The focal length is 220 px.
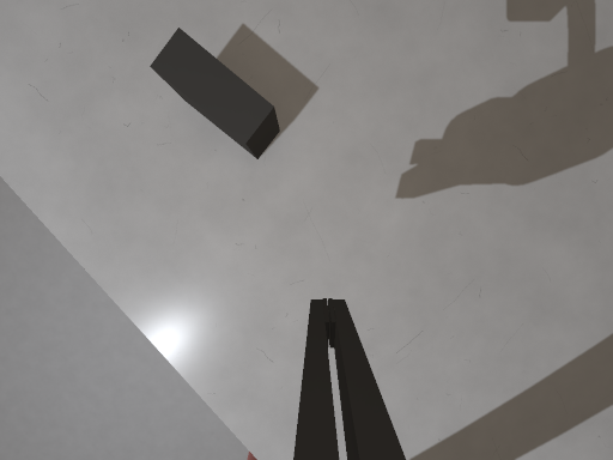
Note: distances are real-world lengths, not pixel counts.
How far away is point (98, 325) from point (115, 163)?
1.422 metres

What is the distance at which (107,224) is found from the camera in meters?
0.216

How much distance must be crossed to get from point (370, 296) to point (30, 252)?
171.2 centimetres

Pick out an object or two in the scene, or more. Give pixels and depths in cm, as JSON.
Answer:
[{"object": "block", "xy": [217, 94], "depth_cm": 16.5}]

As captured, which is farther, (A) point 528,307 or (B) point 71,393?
(B) point 71,393

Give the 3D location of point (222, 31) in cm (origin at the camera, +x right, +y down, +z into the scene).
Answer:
(-7.8, -18.3, 20.8)

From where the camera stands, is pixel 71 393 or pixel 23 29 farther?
pixel 71 393

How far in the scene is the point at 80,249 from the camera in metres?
0.217

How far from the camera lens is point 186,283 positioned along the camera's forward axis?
0.729 feet

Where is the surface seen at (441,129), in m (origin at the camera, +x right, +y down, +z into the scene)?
(0.131, -0.097, 0.219)

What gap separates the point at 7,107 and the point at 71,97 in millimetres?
58

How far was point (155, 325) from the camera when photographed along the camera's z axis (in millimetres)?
224

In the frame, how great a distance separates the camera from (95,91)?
20.8cm

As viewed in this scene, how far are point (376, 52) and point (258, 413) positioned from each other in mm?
378

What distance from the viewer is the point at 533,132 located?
0.222 meters

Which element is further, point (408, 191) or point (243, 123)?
point (408, 191)

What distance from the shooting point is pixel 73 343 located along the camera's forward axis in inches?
46.01

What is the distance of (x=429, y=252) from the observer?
227 mm
